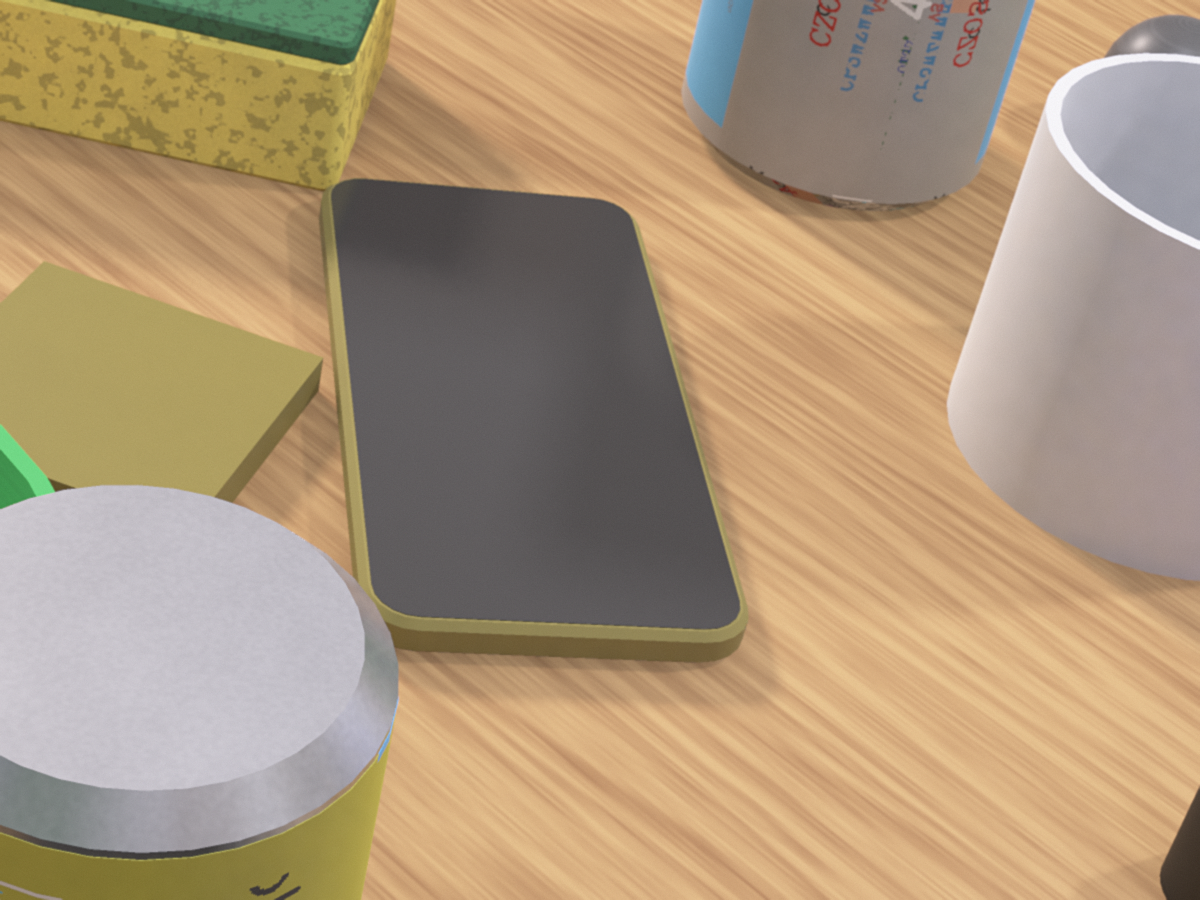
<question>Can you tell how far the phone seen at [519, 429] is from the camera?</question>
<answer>Looks like 49.1 centimeters.</answer>
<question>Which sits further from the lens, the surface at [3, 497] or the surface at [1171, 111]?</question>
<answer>The farther one is the surface at [1171, 111].</answer>
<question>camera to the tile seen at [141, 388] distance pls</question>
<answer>47.8 centimeters from the camera.</answer>
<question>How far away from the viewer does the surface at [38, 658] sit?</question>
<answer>The depth is 23.4 centimeters.</answer>
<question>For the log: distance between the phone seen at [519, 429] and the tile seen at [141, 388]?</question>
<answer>I'd say 7.6 centimeters.</answer>
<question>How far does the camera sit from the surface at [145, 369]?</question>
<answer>Maybe 48.3 centimeters.</answer>
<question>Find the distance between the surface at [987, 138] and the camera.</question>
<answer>61.1 centimeters.</answer>
